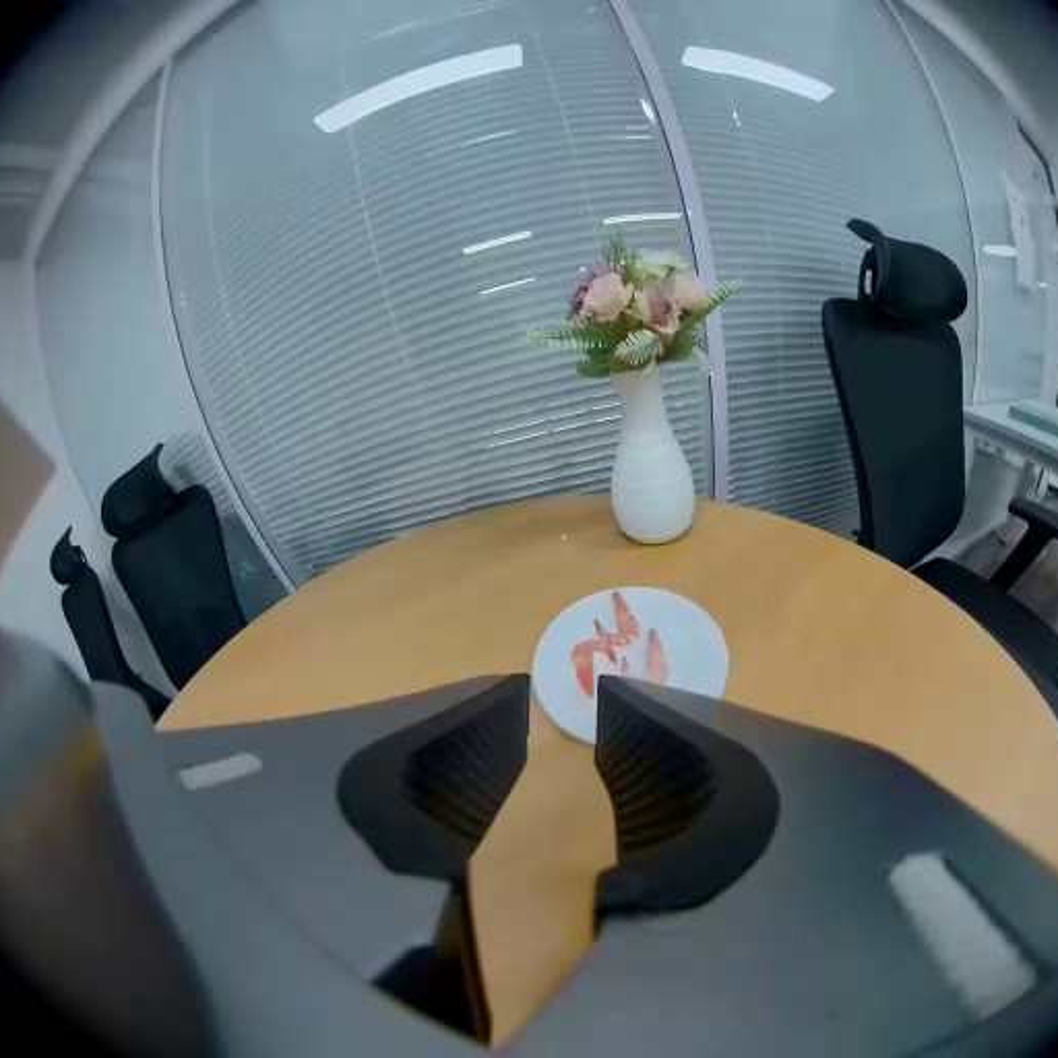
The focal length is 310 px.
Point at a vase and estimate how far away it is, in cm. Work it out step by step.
Pixel: (649, 480)
Edges: (616, 454), (682, 454)
Size in pixels = 682 - 616 = 66 px
Actual size ~ 7.4 cm
Distance = focal length * actual size / size in pixels = 310 * 7.4 / 66 = 34.8 cm
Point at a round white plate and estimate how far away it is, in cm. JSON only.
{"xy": [668, 618], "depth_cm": 25.6}
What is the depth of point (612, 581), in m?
0.330
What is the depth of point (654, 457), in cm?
32.6
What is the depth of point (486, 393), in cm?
52.5
